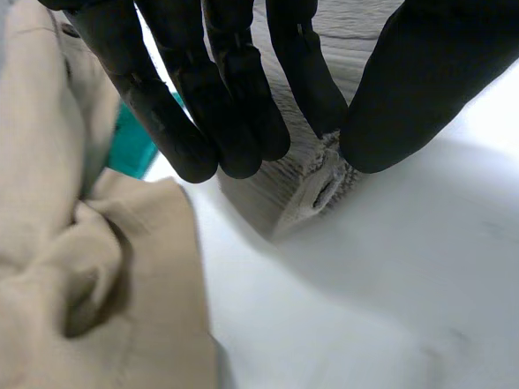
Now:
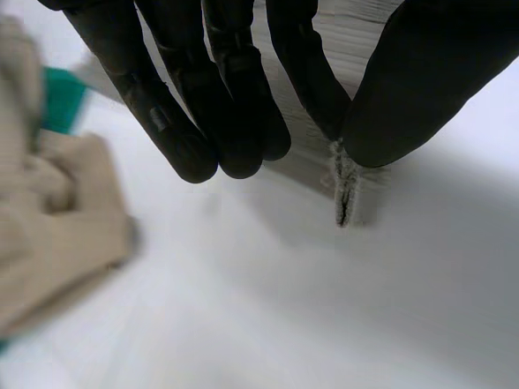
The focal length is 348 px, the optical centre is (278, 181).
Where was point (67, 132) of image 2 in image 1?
[133, 174]
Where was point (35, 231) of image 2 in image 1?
[31, 357]
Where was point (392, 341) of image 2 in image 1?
out of view
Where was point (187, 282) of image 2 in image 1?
out of view
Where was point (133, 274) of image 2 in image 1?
out of view
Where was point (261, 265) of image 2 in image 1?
out of view
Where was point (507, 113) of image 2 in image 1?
out of view
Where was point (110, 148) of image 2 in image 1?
[192, 205]
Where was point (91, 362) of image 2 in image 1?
out of view
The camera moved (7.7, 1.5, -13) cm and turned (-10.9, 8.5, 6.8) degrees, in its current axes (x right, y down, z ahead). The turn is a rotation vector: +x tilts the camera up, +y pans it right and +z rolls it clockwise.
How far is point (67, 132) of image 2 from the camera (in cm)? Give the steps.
Match in image 1: (133, 174)
Lens distortion: small
Corrected for the turn = (133, 174) rotated by (10.9, -8.5, -6.8) degrees = (61, 126)
Parallax in x = 61 - 67 = -6 px, too small to triangulate
Estimated depth: about 35.0 cm
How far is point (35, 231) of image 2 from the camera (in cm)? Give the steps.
Match in image 1: (31, 357)
Lens distortion: small
Corrected for the turn = (31, 357) rotated by (10.9, -8.5, -6.8) degrees = (-9, 326)
Parallax in y = 326 - 231 = 95 px
Pixels from centre = 326 - 181 = 145 px
Depth = (focal length * move down - pixels from centre * move ahead) / parallax = (348 * 1.5 - 145 * (-13)) / 95 = (522 - (-1885)) / 95 = 2407 / 95 = 25.3 cm
